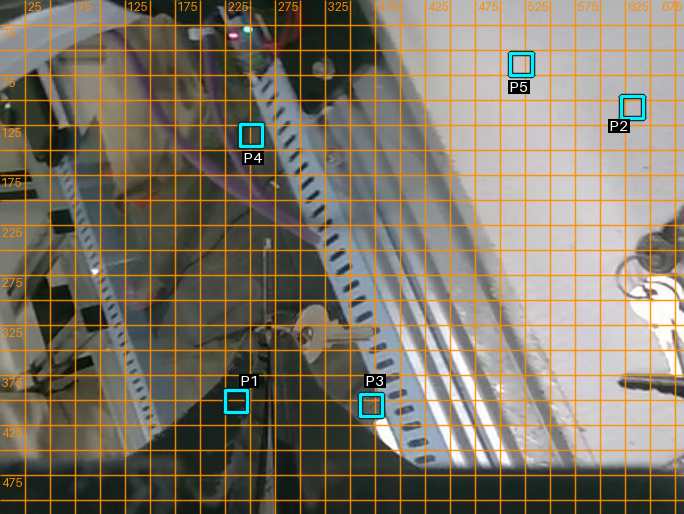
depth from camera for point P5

Around 32.7 cm.

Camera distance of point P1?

Around 9.6 cm.

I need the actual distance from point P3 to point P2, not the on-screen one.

Around 24.8 cm.

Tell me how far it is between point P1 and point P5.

Around 27.7 cm.

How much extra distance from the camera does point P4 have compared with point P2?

Around 19.4 cm.

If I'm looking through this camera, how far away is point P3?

Around 44.8 cm.

